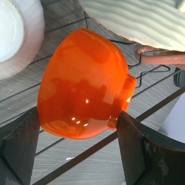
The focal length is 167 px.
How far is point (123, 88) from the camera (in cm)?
12.8
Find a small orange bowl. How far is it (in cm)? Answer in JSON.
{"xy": [83, 85], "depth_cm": 11.6}
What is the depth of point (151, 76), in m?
0.39
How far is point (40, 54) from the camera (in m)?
0.24
